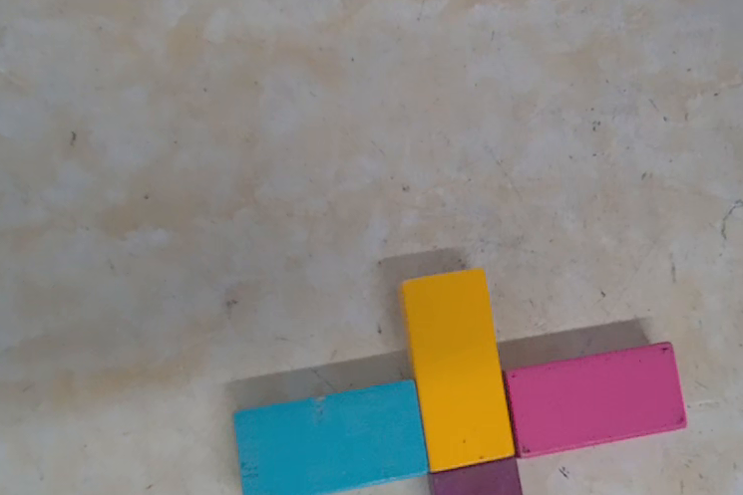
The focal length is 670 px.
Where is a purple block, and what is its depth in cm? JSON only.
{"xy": [473, 493], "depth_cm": 21.7}
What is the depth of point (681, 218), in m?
0.249
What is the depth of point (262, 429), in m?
0.212
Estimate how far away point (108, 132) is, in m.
0.231
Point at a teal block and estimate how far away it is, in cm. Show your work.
Pixel: (326, 443)
Opposite edges: (240, 461), (422, 426)
Size in pixels = sqrt((422 - 240)^2 + (461 - 426)^2) = 185 px
True size: about 5.9 cm
Depth = focal length * true size / size in pixels = 670 * 5.9 / 185 = 21.4 cm
